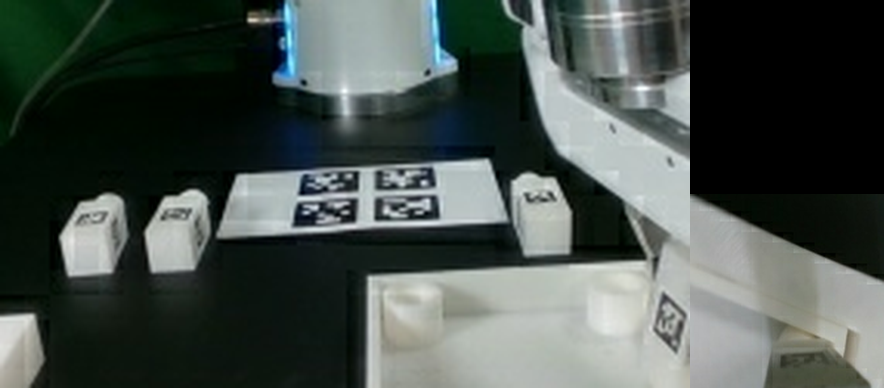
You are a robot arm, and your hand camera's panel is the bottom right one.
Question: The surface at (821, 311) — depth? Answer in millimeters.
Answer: 122 mm

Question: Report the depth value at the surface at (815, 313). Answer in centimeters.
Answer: 12.3 cm

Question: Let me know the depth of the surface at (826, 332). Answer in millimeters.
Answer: 123 mm

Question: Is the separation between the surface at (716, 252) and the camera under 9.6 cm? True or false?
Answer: False

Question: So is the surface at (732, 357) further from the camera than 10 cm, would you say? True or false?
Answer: True

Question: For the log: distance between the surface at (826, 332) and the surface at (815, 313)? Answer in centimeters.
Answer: 1.0 cm

